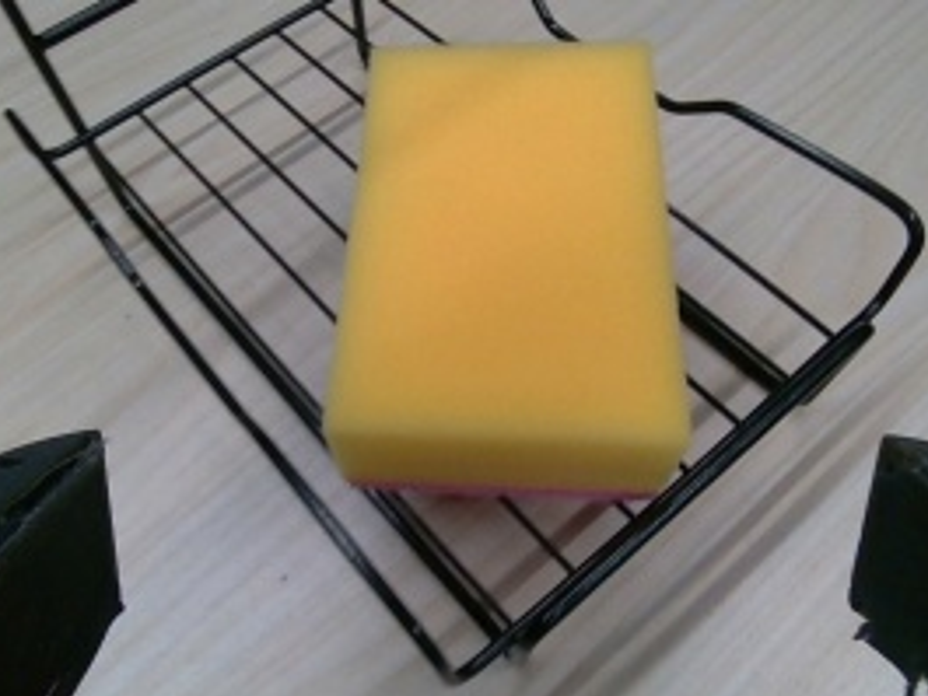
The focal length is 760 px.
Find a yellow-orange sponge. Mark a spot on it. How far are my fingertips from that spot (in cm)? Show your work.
Where the fingertips would meet: pixel (482, 463), depth ≈ 11.2 cm
Yellow-orange sponge: pixel (509, 393), depth ≈ 14.9 cm
Forward = object depth - fingertip depth = 14.9 - 11.2 = 3.7 cm
Right of the fingertips ≈ 0.9 cm
Down from the fingertips ≈ -1.2 cm
Total distance = √(forward² + right² + down²) = √(3.7² + 0.9² + (-1.2)²) = 4.0 cm
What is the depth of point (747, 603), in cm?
19.0
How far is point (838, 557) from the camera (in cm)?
19.3
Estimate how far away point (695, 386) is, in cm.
21.6
